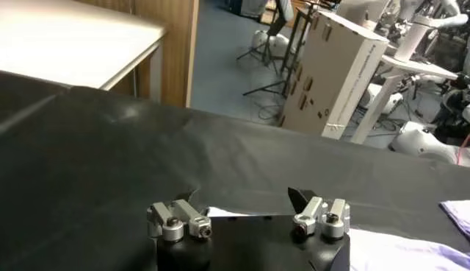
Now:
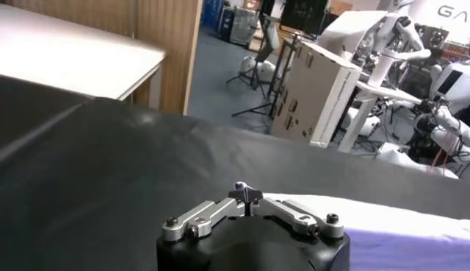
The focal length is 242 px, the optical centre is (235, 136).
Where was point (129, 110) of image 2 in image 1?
[110, 102]
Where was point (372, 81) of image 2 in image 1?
[400, 54]
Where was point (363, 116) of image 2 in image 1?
[387, 94]
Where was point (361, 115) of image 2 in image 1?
[385, 94]
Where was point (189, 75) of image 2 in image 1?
[192, 54]
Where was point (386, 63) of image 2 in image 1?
[419, 33]
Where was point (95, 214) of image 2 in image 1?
[43, 253]
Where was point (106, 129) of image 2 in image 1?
[79, 128]
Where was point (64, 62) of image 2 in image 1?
[44, 44]
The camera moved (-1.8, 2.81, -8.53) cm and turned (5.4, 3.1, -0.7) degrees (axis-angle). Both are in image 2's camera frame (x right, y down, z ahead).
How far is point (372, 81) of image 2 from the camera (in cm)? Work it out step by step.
Match in image 1: (400, 54)
Lens distortion: small
Corrected for the turn = (400, 54) rotated by (-5.4, -3.1, 0.7) degrees = (378, 83)
Disparity in x = 378 - 372 = 6 px, too small to triangulate
Depth ~ 129.5 cm
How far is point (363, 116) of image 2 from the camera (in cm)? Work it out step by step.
Match in image 1: (387, 94)
Lens distortion: small
Corrected for the turn = (387, 94) rotated by (-5.4, -3.1, 0.7) degrees = (368, 120)
Disparity in x = 368 - 363 = 5 px, too small to triangulate
Depth ~ 147.3 cm
